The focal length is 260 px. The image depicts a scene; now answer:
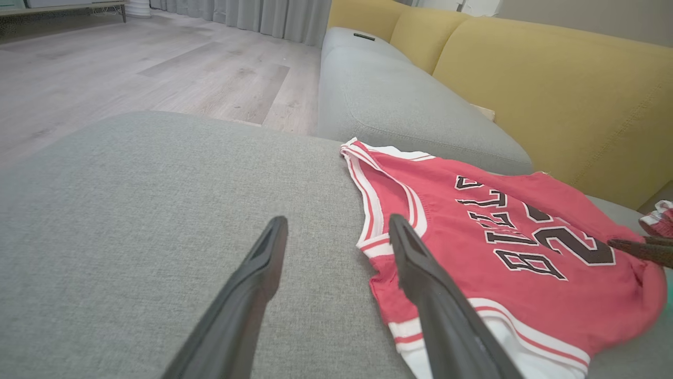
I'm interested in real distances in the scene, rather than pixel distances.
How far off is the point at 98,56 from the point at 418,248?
2.089 meters

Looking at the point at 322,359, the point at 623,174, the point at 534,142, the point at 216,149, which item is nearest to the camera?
the point at 322,359

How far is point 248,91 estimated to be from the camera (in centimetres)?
149.0

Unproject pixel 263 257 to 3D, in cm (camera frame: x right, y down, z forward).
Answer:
(-2.3, 1.8, 8.1)

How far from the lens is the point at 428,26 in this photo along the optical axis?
165.0 centimetres

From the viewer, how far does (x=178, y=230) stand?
192mm

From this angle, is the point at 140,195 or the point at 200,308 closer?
the point at 200,308

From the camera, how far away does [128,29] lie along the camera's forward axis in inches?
77.17

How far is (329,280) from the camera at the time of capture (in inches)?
7.35

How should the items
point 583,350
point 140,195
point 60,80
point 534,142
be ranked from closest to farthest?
point 583,350
point 140,195
point 534,142
point 60,80

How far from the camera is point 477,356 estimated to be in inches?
2.13

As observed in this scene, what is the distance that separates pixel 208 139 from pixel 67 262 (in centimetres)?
19.7

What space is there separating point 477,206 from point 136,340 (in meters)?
0.332

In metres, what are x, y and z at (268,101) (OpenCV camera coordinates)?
(-0.380, -0.562, 1.437)

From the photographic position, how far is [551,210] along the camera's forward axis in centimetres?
31.5

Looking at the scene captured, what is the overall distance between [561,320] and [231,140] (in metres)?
0.377

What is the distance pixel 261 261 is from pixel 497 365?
0.065m

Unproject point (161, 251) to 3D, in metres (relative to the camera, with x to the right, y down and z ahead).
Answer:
(-0.122, 0.035, 0.176)

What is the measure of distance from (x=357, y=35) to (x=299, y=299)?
6.794 ft

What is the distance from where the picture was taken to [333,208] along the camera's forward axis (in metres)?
0.249

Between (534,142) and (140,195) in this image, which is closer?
(140,195)

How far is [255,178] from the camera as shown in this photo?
26.2 centimetres

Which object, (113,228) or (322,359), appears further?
(113,228)
